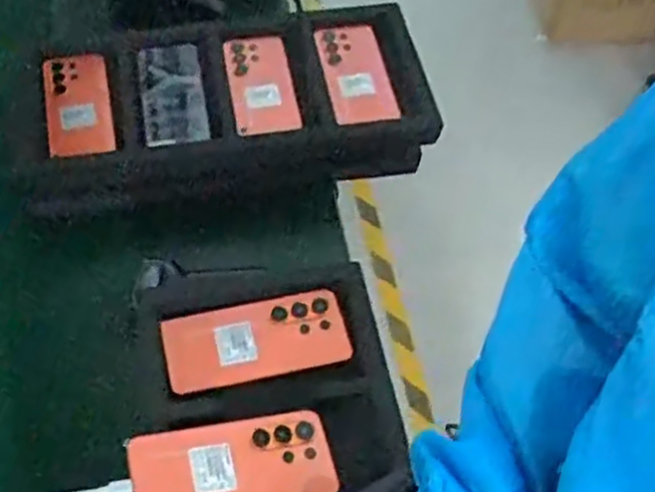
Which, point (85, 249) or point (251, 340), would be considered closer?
point (251, 340)

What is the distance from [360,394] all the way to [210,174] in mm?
340

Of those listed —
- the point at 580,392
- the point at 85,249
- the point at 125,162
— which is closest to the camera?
the point at 580,392

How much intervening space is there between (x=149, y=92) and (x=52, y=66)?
151mm

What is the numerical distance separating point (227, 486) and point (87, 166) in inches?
16.98

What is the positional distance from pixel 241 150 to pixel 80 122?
20.0 centimetres

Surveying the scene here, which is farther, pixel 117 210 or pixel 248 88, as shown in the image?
pixel 248 88

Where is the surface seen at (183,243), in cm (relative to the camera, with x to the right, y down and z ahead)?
(-16.8, -0.3, 83.4)

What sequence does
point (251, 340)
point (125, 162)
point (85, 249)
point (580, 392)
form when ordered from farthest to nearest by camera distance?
point (125, 162)
point (85, 249)
point (251, 340)
point (580, 392)

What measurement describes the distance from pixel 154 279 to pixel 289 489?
0.28 metres

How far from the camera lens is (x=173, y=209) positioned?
862 millimetres

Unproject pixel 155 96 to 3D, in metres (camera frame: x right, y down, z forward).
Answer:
(-0.214, -0.185, 0.893)

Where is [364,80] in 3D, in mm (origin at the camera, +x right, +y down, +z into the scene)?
(42, -212, 972)

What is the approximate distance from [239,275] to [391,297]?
1.03 m

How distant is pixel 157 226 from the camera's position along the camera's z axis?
848 mm

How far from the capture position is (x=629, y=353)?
0.34 meters

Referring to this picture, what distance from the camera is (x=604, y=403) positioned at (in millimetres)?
357

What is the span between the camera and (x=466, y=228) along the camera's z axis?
2532 millimetres

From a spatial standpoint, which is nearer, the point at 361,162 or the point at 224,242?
the point at 224,242

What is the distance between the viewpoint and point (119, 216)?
0.85 m

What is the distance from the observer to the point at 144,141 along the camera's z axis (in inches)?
34.35

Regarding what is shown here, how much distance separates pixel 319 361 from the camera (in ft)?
2.31

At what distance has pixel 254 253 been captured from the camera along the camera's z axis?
2.795 ft
